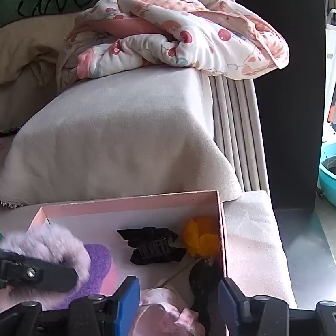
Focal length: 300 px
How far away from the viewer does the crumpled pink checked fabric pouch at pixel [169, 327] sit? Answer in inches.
7.9
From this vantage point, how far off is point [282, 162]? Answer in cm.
98.8
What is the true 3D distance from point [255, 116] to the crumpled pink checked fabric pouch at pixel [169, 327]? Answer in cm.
68.7
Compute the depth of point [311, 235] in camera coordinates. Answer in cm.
96.9
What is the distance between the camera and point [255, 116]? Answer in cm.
79.1
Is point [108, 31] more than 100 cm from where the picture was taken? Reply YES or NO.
NO.
